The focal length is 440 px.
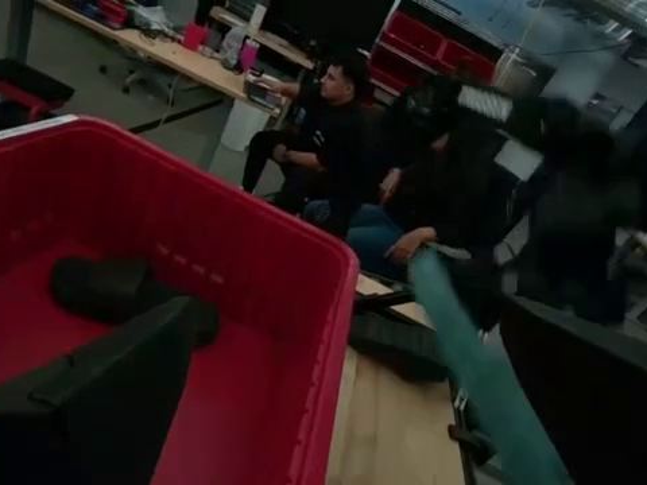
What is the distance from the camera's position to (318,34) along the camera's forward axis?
4.378 metres

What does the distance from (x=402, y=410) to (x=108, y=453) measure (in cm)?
70.9

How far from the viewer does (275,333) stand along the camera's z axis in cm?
68.5

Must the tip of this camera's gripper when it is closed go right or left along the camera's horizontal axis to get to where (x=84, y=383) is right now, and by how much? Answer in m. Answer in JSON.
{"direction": "left", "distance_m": 0.042}

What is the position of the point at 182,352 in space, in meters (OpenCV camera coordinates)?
(-0.032, 0.025, 0.097)

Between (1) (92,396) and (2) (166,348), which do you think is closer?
(1) (92,396)

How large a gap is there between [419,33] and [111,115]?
297.1 cm

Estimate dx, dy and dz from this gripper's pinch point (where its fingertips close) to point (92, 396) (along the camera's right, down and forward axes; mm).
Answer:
(-42, 3, -45)

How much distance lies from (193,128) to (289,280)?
3434mm

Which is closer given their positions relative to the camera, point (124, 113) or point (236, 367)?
point (236, 367)

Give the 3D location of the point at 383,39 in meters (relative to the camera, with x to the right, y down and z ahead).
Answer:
(0.593, -2.014, 4.358)

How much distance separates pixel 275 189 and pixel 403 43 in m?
2.308

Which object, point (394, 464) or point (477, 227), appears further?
point (477, 227)

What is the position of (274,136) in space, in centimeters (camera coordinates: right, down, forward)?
(-31.5, -67.4, 278.3)

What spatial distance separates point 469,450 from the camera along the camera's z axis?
0.708 m

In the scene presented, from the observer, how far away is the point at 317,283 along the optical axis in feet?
2.046

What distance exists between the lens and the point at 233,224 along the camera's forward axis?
2.042 ft

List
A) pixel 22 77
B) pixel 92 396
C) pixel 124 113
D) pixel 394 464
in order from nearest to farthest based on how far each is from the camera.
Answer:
pixel 92 396 → pixel 394 464 → pixel 22 77 → pixel 124 113

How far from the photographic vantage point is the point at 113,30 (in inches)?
85.12

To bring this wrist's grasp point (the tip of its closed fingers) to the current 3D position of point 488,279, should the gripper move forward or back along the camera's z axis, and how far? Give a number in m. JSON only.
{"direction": "forward", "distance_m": 0.283}

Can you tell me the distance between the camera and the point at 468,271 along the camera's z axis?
1.344 ft

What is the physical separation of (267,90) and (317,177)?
559 mm

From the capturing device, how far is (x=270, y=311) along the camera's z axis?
671 mm

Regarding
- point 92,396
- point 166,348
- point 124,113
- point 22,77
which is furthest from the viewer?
point 124,113

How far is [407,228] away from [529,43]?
3.851 meters

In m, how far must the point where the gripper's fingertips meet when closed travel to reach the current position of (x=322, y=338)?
0.340

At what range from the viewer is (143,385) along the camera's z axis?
0.079m
